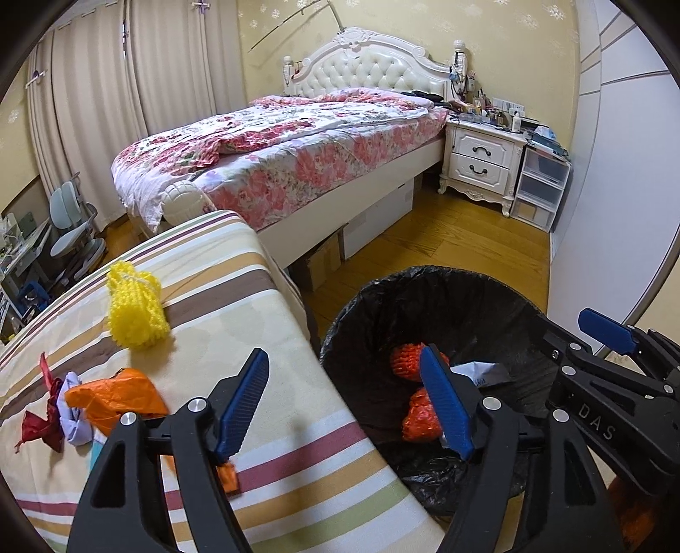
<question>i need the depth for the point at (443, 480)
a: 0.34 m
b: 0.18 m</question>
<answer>b</answer>
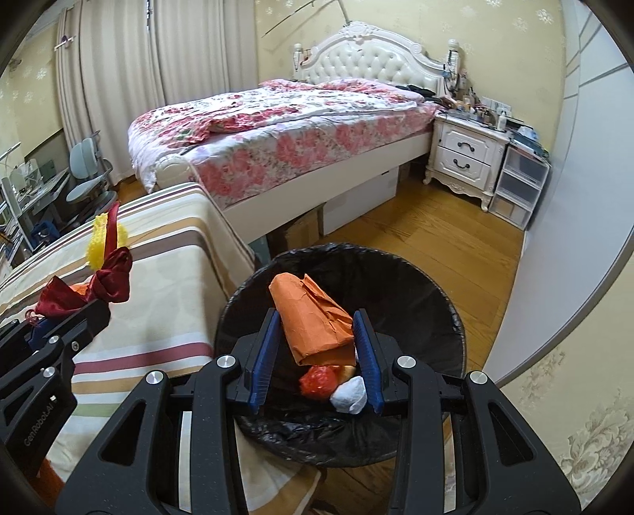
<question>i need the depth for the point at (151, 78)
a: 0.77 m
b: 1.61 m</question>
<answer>b</answer>
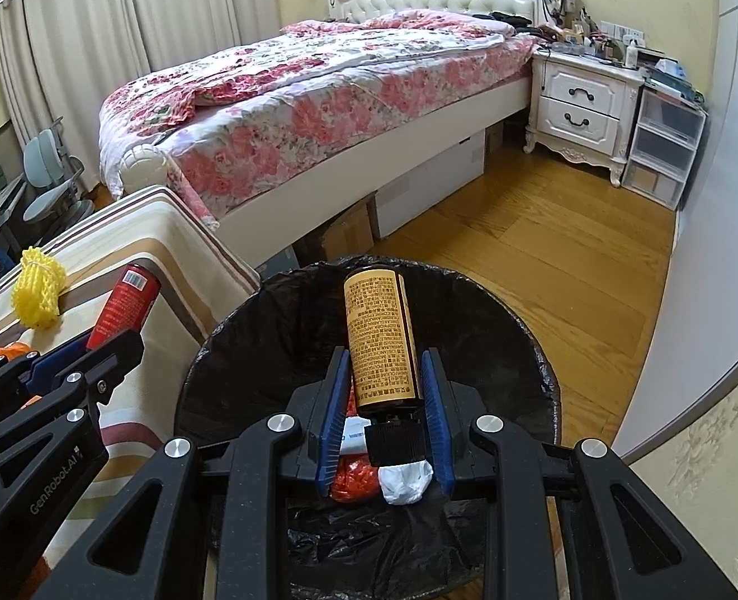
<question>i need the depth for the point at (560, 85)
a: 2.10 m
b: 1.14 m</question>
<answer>b</answer>
